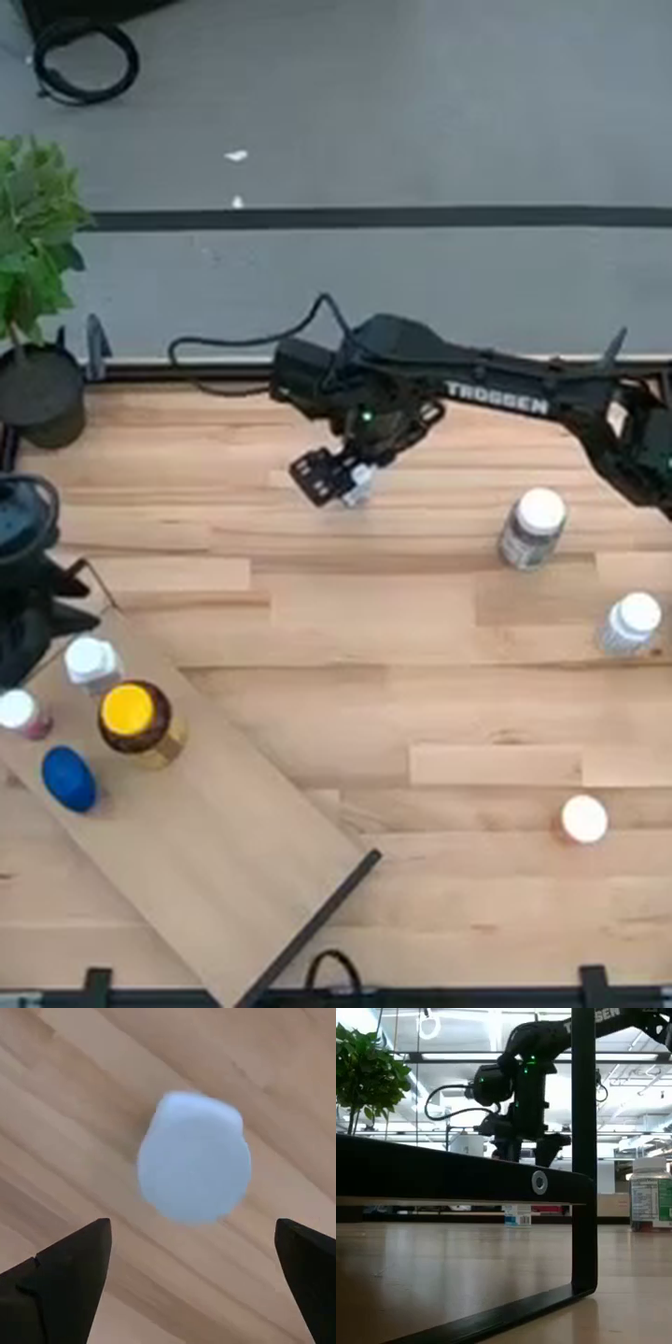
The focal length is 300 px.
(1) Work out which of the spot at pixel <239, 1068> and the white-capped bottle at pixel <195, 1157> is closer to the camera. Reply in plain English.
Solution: The white-capped bottle at pixel <195, 1157> is nearer.
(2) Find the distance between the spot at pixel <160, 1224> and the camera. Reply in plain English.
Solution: That's 199 millimeters.
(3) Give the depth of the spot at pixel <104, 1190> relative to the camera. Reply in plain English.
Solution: 193 millimeters or so.
